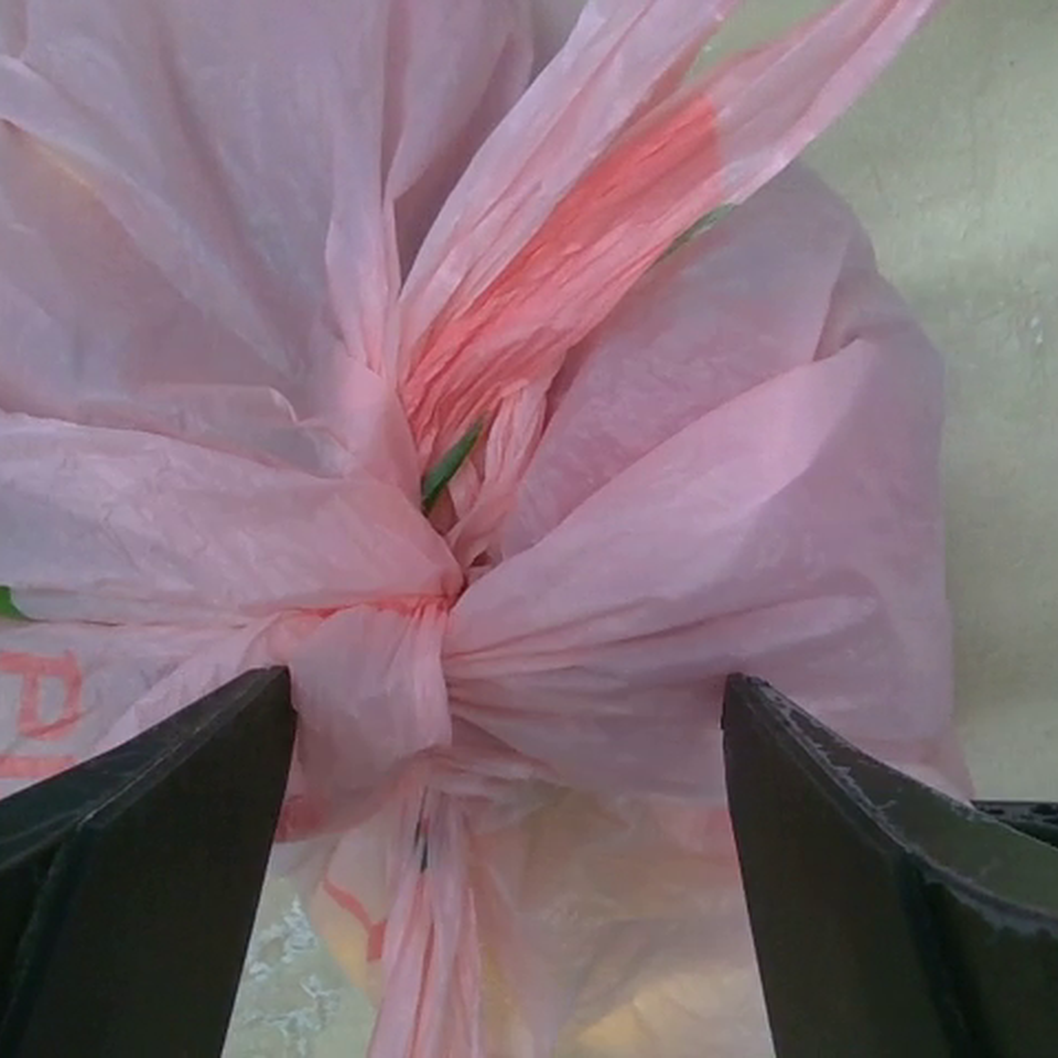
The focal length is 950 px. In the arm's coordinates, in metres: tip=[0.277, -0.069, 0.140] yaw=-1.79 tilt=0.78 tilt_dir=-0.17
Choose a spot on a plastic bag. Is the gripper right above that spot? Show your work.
Plastic bag: at (239, 254)
Spot straight below the gripper: (503, 692)
Gap right in the picture ~ -0.044 m
Gap up in the picture ~ 0.069 m
Picture right, in the arm's axes = (cos(yaw), sin(yaw)) = (cos(-1.79), sin(-1.79)) = (-0.217, -0.976)
Picture up, in the arm's axes = (-sin(yaw), cos(yaw)) = (0.976, -0.217)
Move = gap right * picture right + gap up * picture up = -0.044 * (-0.217, -0.976) + 0.069 * (0.976, -0.217) = (0.077, 0.028) m
Target = tip + move = (0.277, -0.069) + (0.077, 0.028) = (0.354, -0.041) m
Length of the move = sqrt(0.077**2 + 0.028**2) = 0.082 m
Lined up (within 0.02 m)? 0.082 >= 0.02, so no
